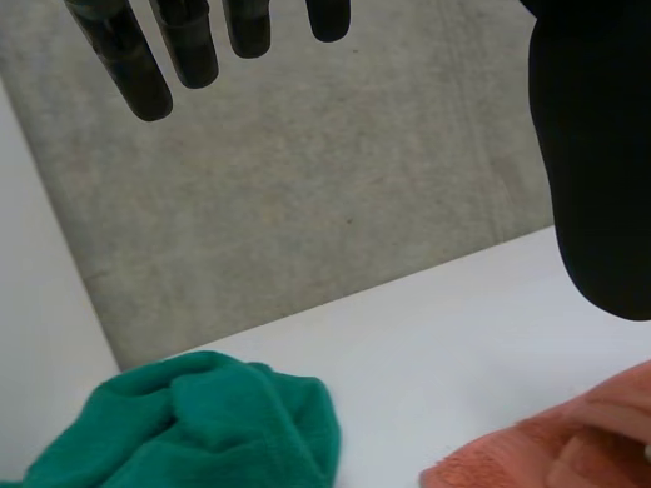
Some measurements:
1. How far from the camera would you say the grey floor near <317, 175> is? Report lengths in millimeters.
Approximately 669 millimeters.
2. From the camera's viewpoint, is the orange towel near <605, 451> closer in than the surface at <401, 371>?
Yes.
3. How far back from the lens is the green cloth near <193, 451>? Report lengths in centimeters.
Approximately 28 centimeters.
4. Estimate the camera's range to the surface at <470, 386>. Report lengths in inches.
Approximately 15 inches.
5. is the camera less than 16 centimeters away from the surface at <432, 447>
No.
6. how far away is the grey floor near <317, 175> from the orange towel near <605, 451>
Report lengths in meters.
Approximately 0.49 meters.
